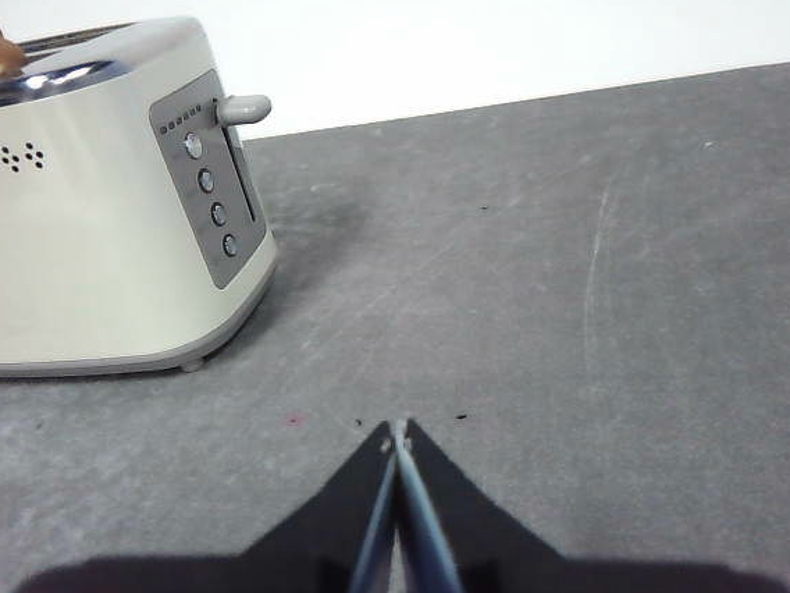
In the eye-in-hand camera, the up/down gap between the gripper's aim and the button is 33 mm up.
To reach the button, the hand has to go left.
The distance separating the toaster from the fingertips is 263 mm.
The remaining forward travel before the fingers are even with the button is 252 mm.
